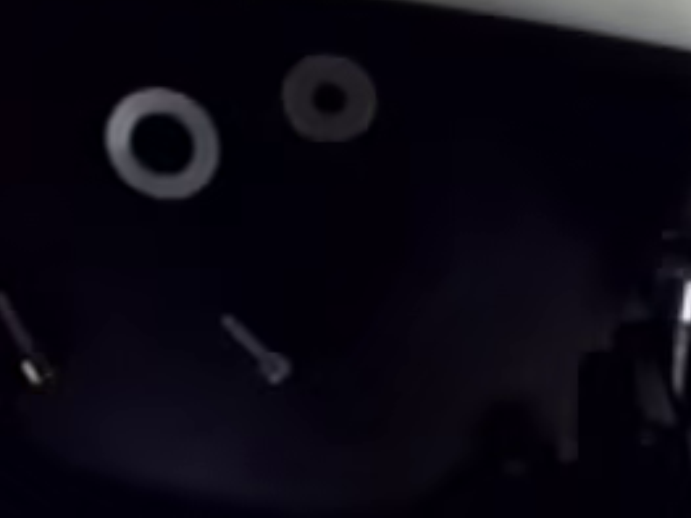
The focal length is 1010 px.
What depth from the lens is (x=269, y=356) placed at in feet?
0.691

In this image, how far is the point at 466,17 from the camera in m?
0.177

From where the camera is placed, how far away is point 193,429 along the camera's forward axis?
0.748 ft

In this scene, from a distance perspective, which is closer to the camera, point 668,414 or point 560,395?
point 668,414

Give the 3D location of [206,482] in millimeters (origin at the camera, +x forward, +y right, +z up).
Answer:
(235, -34, -53)

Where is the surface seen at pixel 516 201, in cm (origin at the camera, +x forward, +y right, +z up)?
(19.1, 3.3, 1.1)

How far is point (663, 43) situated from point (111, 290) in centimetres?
12.3

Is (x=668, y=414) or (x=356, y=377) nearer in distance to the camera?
(x=668, y=414)

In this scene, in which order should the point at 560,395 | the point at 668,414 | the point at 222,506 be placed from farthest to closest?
the point at 222,506 → the point at 560,395 → the point at 668,414

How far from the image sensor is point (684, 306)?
0.158 metres

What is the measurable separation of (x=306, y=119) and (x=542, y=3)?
49mm

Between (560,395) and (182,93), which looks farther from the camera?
(560,395)

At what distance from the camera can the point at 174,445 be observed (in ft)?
0.759

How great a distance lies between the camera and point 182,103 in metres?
0.189

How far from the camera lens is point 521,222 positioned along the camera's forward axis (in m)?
0.193

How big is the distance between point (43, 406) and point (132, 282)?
0.044 meters

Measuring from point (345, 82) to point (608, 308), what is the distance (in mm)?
70

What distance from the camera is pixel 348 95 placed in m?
0.185

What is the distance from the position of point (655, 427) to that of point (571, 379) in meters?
0.071

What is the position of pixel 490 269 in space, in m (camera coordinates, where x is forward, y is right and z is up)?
(0.199, 0.029, -0.002)

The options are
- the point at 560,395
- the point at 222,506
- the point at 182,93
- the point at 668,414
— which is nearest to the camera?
the point at 668,414

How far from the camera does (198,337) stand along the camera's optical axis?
215 millimetres

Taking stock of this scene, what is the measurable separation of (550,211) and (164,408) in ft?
0.322
